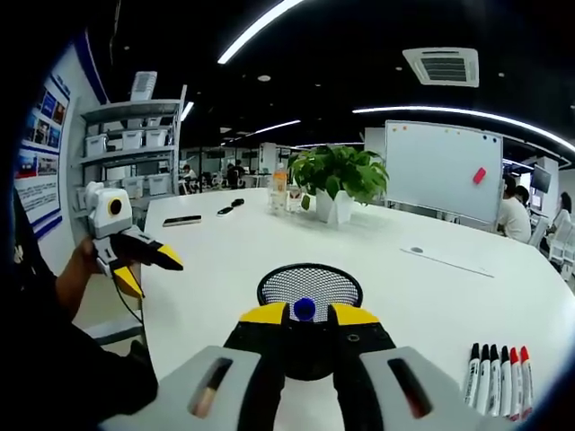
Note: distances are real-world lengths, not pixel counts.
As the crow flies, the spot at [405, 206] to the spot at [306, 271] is 1.34 m.
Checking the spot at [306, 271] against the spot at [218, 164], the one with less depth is the spot at [306, 271].
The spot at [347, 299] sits 0.15 m from the camera.
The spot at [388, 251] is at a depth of 0.46 m.
